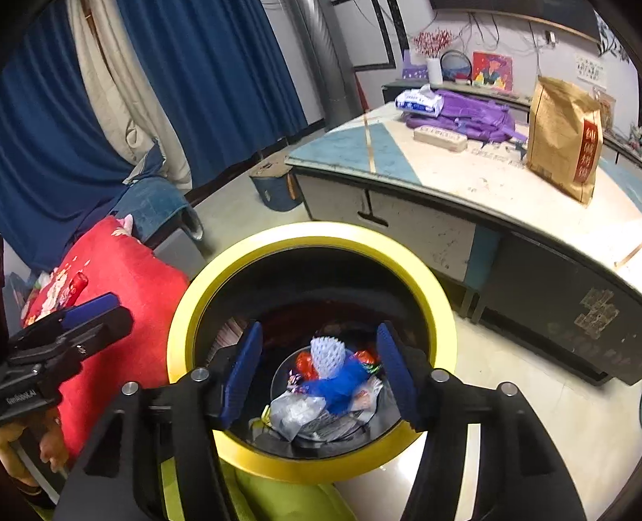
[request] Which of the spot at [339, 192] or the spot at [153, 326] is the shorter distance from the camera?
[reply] The spot at [153, 326].
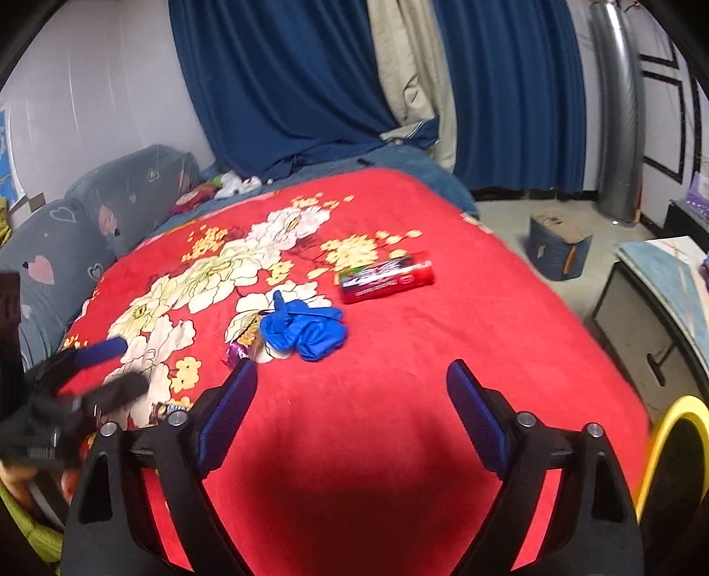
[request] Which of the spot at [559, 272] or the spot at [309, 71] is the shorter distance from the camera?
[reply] The spot at [559, 272].
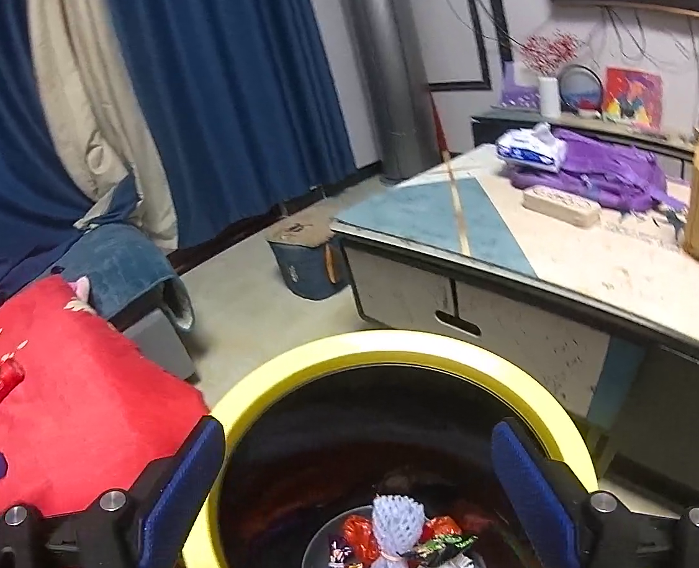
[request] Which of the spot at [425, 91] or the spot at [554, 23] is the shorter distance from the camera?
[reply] The spot at [554, 23].
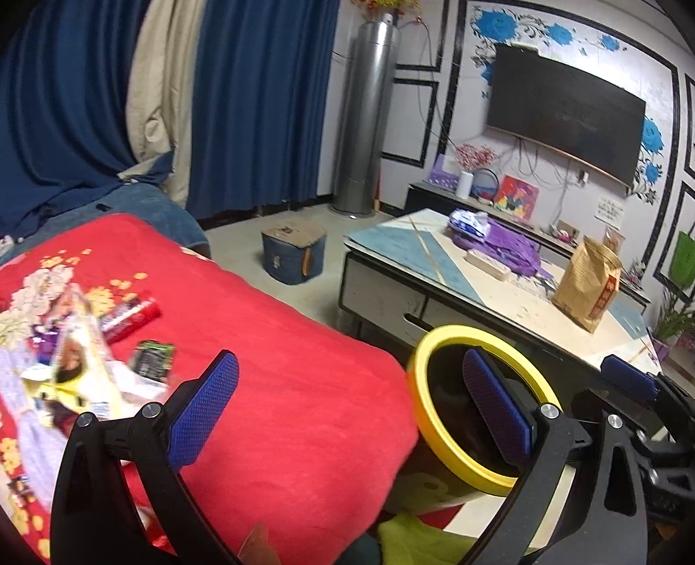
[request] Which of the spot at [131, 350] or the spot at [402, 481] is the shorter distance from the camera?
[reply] The spot at [131, 350].
